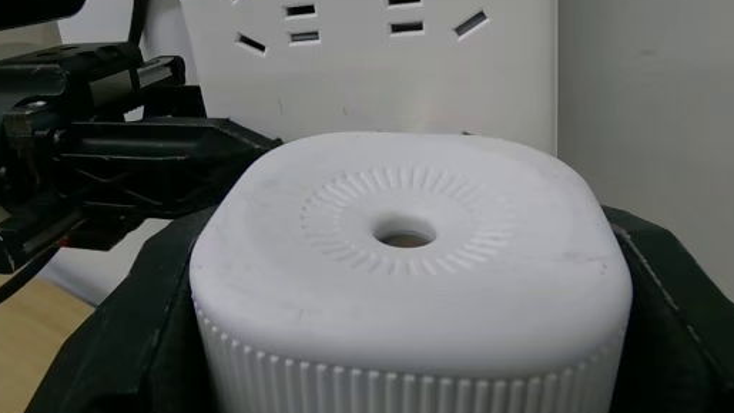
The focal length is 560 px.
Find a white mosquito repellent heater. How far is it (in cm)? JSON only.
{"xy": [412, 296], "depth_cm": 6.3}
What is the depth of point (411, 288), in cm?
6.4
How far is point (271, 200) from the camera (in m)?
0.083
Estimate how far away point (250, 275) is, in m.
0.066
